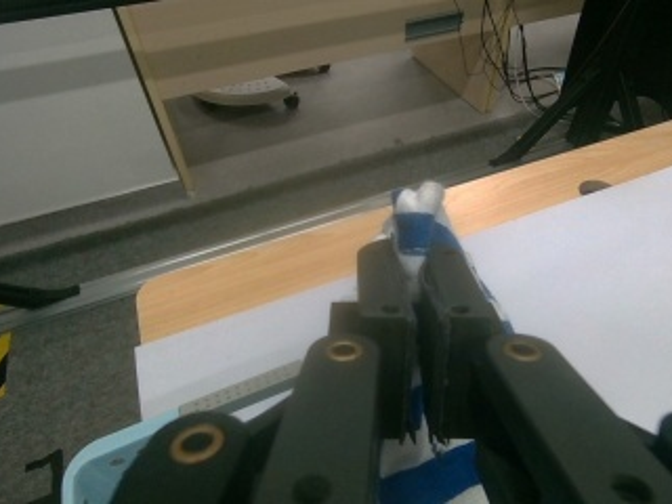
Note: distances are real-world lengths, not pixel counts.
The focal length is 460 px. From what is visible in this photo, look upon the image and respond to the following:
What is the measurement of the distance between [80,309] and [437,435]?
4.305 ft

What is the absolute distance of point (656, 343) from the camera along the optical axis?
1.252ft

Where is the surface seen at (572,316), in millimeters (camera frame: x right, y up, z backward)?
(217, -59, -405)

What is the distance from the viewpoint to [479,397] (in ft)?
0.25

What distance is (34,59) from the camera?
1097 millimetres

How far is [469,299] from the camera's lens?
0.276 ft

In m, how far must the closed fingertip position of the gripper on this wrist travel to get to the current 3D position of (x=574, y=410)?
0.06

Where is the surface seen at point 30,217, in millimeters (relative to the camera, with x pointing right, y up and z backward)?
(-877, 100, -1350)

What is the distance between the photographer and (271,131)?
1735 millimetres

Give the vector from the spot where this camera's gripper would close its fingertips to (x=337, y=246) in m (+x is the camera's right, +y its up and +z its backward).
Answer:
(-0.014, 0.013, -0.396)

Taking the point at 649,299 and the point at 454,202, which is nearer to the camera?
the point at 649,299

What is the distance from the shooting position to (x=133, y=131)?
1297 mm

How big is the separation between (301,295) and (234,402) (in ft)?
0.54

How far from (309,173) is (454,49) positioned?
0.79m

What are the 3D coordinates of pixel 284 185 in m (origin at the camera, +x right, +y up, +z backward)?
(-0.167, 0.219, -1.519)

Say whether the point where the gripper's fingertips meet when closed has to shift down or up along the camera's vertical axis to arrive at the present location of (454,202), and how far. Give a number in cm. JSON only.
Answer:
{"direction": "up", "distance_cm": 6.8}

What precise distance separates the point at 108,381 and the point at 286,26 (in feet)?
3.40

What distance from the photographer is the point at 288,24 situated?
4.253 feet

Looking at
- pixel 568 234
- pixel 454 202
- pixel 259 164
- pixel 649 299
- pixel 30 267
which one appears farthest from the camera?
pixel 259 164

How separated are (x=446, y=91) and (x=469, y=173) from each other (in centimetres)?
54.1

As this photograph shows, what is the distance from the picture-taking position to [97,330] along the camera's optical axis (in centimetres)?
115.9

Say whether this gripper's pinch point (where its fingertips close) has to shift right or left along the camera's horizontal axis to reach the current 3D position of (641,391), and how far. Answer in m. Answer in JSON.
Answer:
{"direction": "right", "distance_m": 0.231}

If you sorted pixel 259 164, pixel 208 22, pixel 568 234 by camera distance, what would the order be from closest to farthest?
pixel 568 234
pixel 208 22
pixel 259 164

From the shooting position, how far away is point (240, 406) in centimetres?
28.9

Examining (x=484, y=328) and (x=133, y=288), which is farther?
(x=133, y=288)

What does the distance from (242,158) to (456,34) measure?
848 millimetres

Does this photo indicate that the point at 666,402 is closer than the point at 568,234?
Yes
